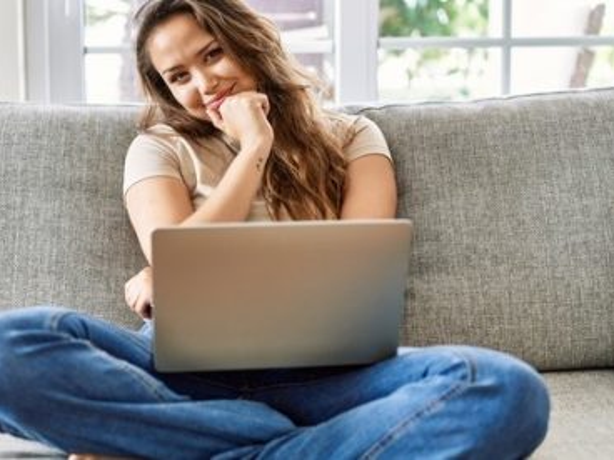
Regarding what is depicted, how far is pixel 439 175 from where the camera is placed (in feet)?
6.51

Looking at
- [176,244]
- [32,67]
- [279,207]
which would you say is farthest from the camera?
[32,67]

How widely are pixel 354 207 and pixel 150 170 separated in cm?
31

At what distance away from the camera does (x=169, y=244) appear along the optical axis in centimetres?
126

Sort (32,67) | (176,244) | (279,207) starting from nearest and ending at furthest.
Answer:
(176,244), (279,207), (32,67)

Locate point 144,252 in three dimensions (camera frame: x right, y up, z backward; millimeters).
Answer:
(-245, -34, -1865)

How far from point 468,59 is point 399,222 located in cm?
154

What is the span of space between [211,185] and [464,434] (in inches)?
26.6

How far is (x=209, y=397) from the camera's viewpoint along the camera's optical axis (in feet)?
4.96

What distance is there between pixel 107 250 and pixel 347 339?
2.14 feet

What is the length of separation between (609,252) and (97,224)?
797 millimetres

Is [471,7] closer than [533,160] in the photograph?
No

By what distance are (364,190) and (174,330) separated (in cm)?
60

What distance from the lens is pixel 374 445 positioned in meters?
1.36

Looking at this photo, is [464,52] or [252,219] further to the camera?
[464,52]

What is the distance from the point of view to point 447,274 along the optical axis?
76.3 inches

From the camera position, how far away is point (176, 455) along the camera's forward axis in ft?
4.61

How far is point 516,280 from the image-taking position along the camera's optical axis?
1932mm

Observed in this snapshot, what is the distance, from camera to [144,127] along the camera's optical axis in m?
1.97

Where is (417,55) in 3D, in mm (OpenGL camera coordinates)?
(244, 384, -2758)

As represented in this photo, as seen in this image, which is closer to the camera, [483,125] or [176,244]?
[176,244]

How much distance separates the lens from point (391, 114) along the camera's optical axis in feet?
6.72

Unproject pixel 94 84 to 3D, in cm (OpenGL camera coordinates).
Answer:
(-47, 32, -271)
